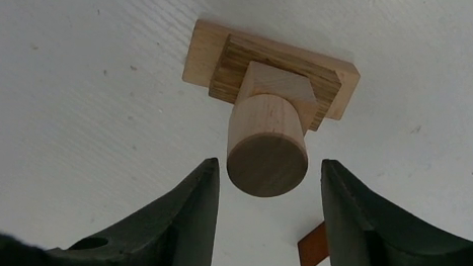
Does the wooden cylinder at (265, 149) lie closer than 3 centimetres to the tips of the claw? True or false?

true

